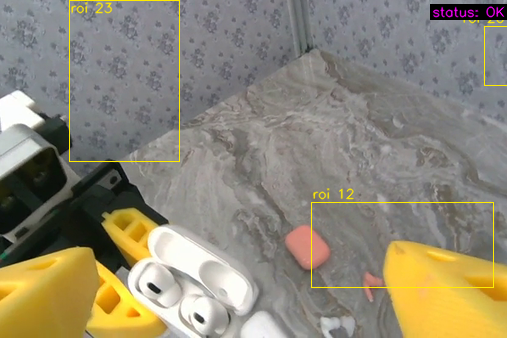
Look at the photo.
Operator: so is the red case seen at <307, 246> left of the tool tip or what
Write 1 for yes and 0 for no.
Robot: 0
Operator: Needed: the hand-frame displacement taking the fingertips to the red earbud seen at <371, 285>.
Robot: Right: 16.3 centimeters; down: 26.2 centimeters; forward: 21.1 centimeters
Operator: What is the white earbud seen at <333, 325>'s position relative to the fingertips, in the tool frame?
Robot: Right: 11.0 centimeters; down: 28.3 centimeters; forward: 17.5 centimeters
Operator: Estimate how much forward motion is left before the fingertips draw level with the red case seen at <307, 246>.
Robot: Approximately 26.5 centimeters
